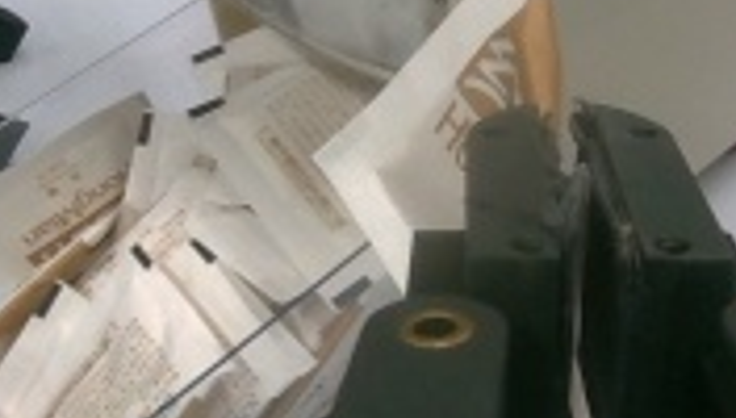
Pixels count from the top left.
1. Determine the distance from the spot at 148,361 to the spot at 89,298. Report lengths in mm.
38 mm.
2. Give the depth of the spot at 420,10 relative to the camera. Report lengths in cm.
18.0 cm.
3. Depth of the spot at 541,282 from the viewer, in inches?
3.1 in.
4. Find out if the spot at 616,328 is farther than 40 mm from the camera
Yep.
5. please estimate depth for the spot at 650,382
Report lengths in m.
0.078 m.
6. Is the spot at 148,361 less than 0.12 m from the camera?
Nope.
